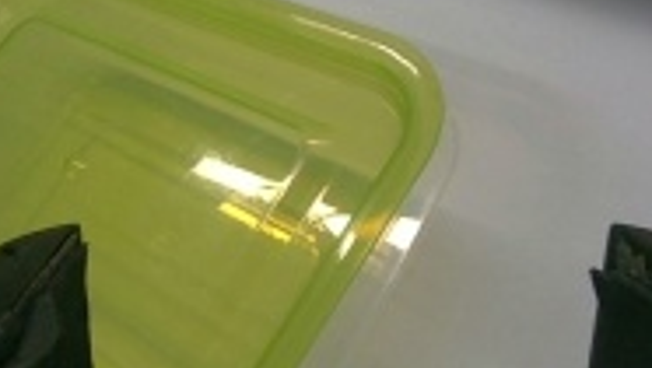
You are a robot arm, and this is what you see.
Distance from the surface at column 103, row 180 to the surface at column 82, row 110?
About 2.8cm.

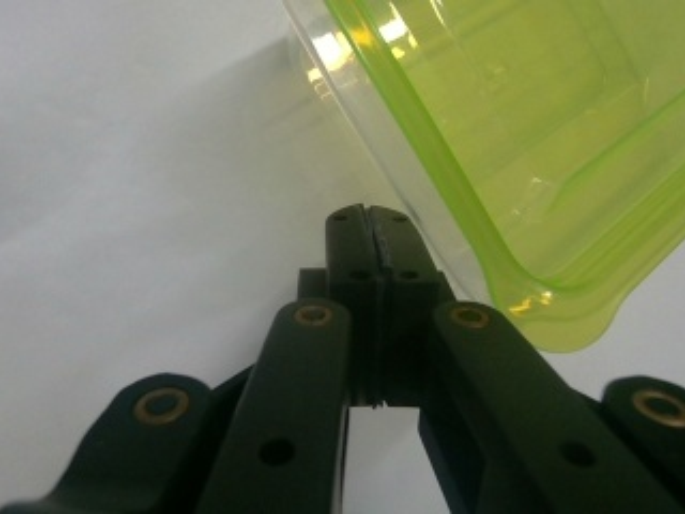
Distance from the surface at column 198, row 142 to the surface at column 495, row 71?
About 9.9cm.

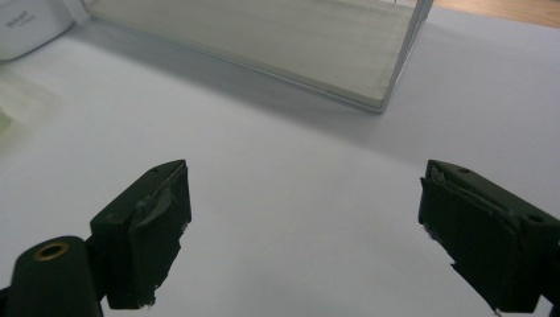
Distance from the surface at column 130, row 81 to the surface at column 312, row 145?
About 20.9cm.

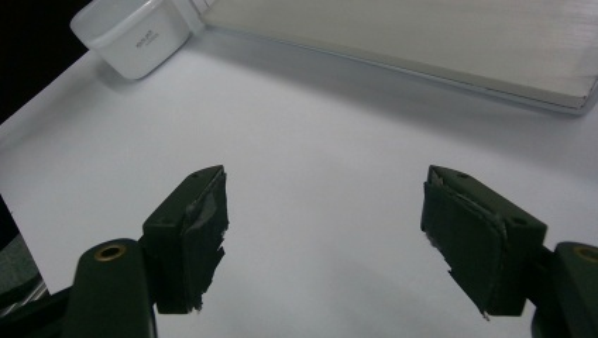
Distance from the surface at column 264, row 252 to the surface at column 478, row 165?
About 14.9cm.

